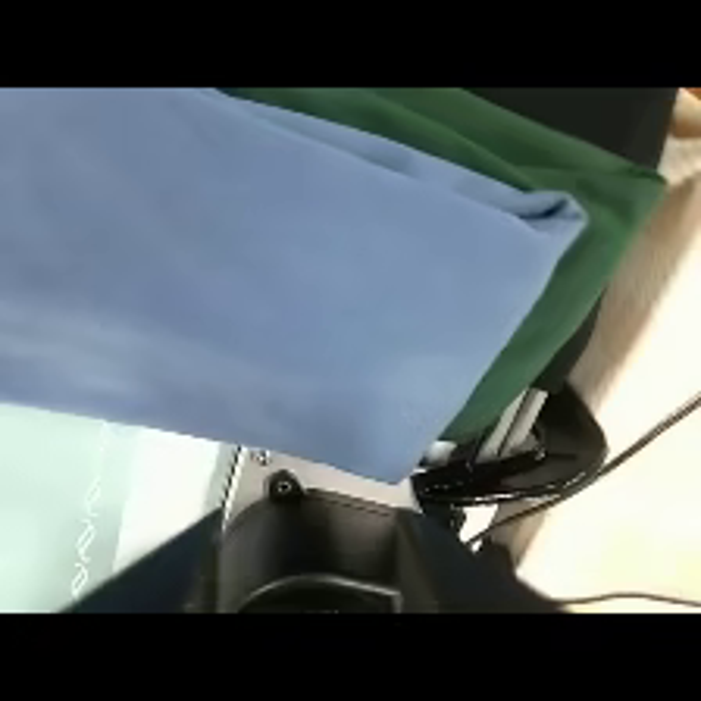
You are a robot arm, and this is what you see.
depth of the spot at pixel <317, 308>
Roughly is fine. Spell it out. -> thirty-three centimetres
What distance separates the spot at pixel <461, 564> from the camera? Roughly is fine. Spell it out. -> fifteen centimetres
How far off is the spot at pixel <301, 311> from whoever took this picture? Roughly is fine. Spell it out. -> thirty-three centimetres
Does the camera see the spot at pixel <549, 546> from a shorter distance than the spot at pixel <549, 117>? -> no
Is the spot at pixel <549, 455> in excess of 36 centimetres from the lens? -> yes
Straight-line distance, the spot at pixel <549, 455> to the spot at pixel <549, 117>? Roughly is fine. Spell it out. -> twenty-one centimetres
